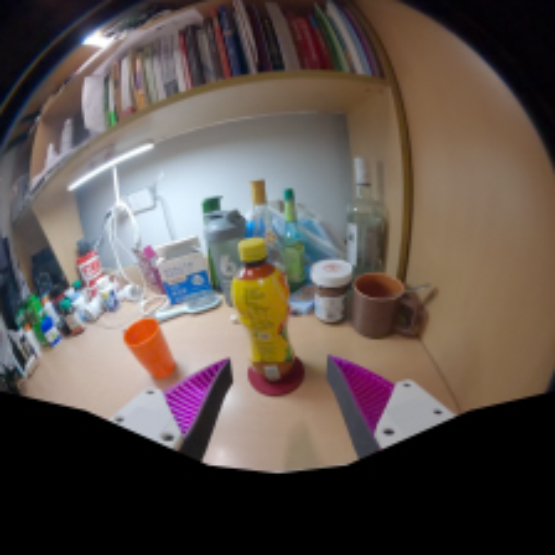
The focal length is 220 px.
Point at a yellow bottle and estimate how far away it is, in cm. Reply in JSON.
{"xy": [258, 291], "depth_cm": 21.5}
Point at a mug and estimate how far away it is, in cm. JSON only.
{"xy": [380, 308], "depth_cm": 33.6}
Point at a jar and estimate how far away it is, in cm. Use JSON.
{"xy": [333, 278], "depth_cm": 37.9}
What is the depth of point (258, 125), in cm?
54.0
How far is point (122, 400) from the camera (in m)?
0.262
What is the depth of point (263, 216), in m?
0.419
